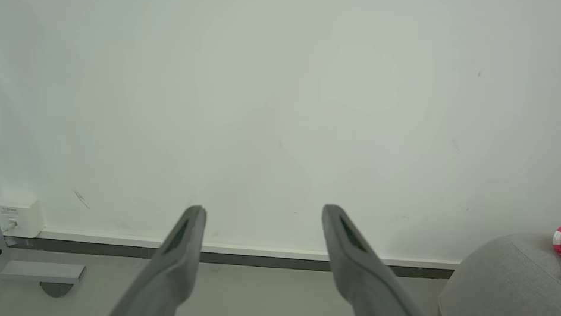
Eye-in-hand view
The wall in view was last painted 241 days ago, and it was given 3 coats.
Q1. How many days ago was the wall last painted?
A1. 241 days

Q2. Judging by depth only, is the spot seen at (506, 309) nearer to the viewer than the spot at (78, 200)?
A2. yes

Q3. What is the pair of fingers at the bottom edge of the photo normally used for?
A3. Gripping objects

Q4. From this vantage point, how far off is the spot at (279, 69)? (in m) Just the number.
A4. 0.633

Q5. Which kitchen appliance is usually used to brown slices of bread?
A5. A toaster

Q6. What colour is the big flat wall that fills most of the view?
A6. The wall is a pale, slightly greenish white.

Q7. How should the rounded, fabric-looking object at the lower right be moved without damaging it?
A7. Grip it gently and avoid snagging or tearing its surface.

